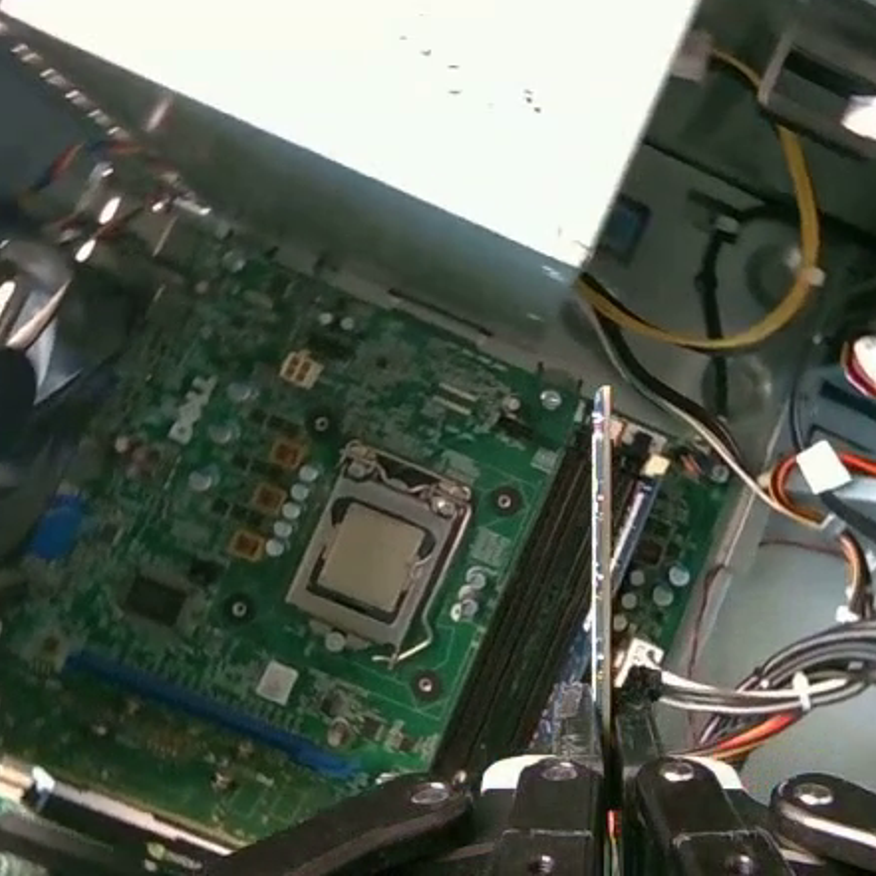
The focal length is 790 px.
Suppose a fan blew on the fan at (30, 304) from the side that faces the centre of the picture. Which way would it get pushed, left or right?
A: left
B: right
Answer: A: left
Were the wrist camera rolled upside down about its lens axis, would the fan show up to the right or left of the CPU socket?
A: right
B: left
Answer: A: right
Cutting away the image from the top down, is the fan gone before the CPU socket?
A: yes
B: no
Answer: A: yes
